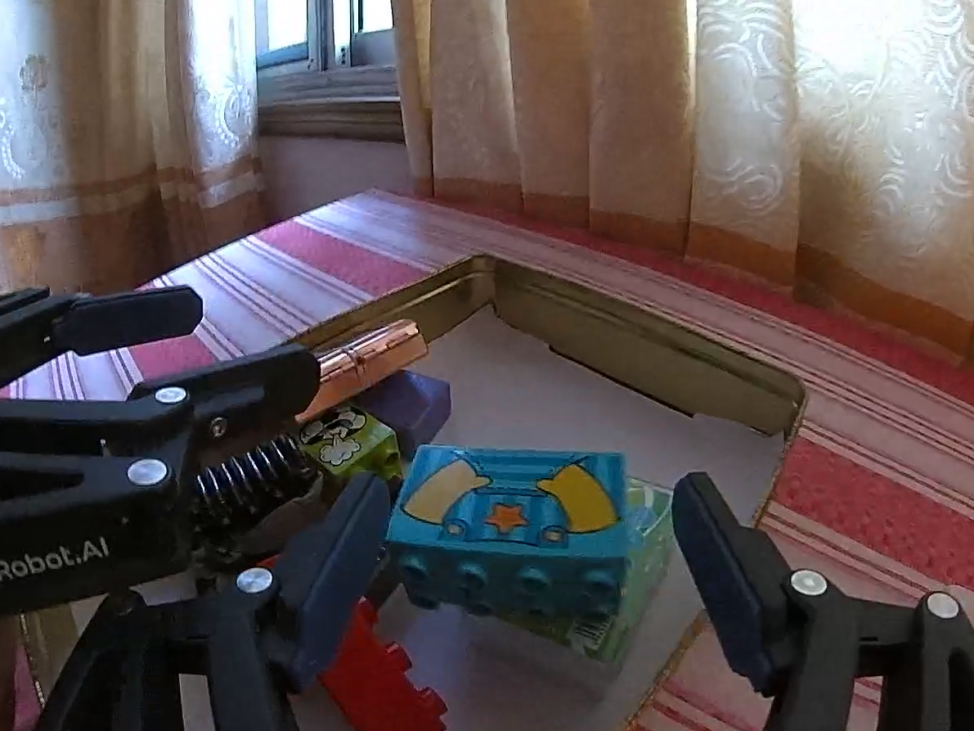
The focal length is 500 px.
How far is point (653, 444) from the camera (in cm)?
22.5
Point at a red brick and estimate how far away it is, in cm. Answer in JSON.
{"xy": [379, 692], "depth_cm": 9.8}
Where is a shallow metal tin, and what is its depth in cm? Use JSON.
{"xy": [652, 348], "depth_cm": 24.1}
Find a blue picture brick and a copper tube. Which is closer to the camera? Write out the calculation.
Blue picture brick: pixel (515, 520), depth ≈ 12.3 cm
Copper tube: pixel (368, 362), depth ≈ 20.1 cm
Comparison: 12.3 < 20.1
Closer: blue picture brick
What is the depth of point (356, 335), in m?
0.229
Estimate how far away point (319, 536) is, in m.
0.085
